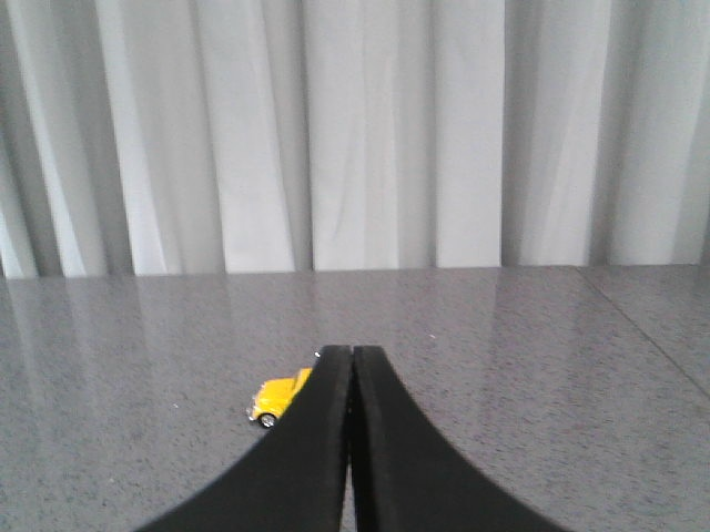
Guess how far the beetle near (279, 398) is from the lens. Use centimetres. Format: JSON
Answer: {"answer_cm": 47.4}
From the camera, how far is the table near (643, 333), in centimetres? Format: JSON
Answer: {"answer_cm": 62.6}
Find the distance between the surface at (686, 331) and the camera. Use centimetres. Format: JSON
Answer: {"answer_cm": 62.8}
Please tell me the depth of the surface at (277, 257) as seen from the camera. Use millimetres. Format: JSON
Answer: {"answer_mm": 811}
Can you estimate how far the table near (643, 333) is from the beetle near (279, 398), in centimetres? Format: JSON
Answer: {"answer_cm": 42.4}
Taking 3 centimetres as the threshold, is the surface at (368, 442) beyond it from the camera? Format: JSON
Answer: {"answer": true}
